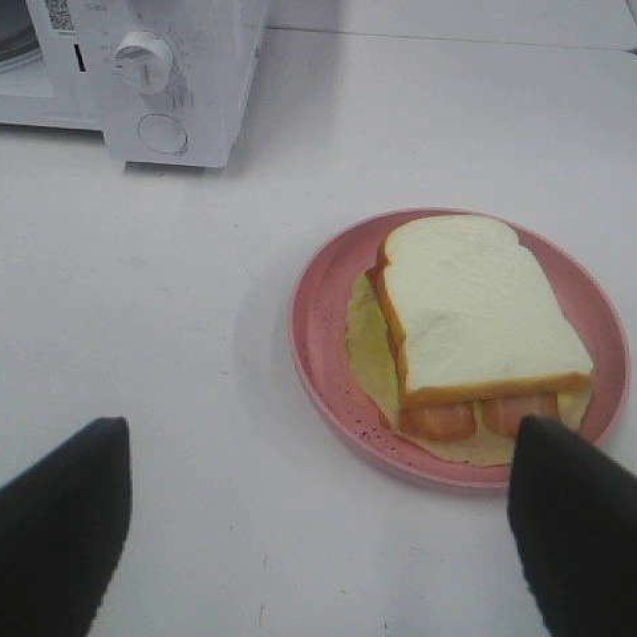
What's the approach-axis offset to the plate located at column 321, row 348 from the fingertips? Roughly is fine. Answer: 28cm.
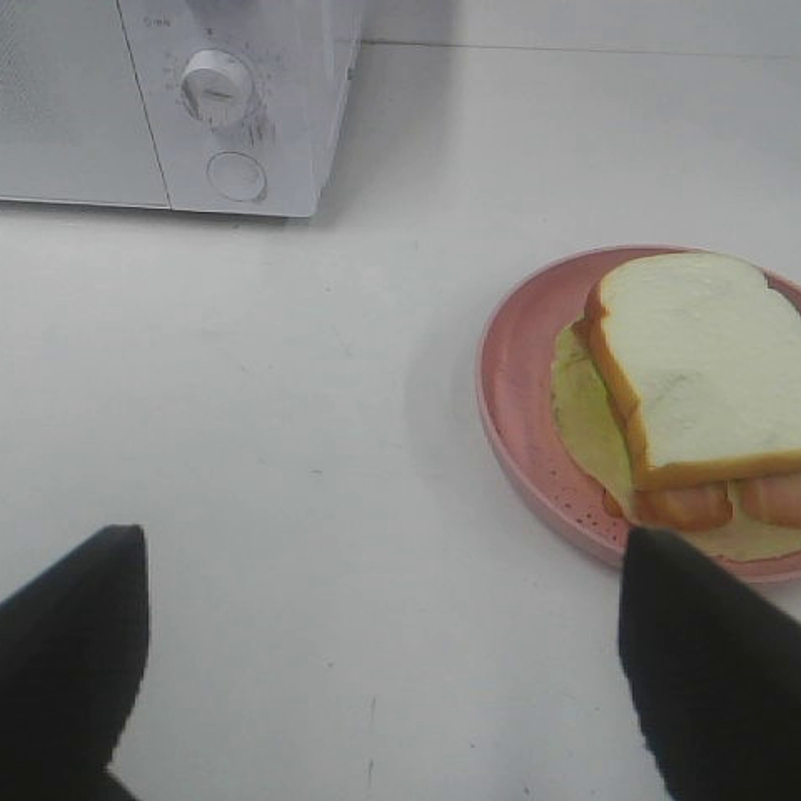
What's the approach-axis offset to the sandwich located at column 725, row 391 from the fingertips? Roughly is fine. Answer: 25cm.
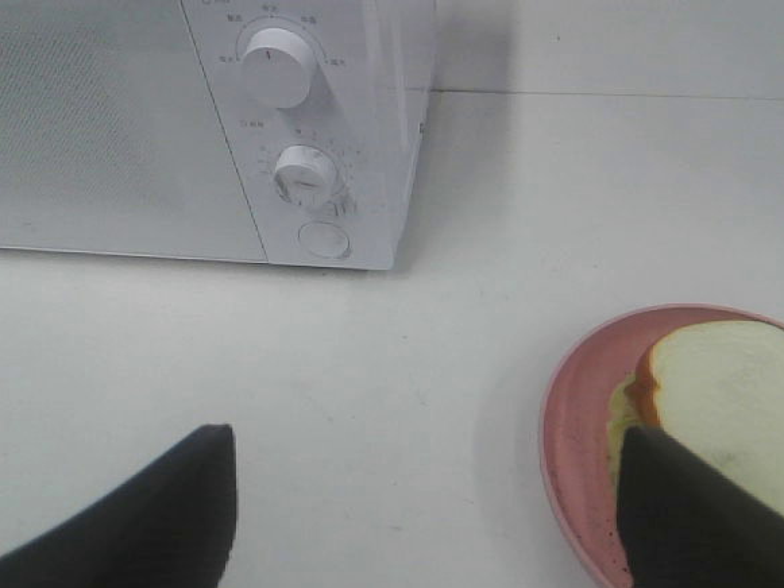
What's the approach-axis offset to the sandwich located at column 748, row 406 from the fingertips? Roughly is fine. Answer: 21cm.
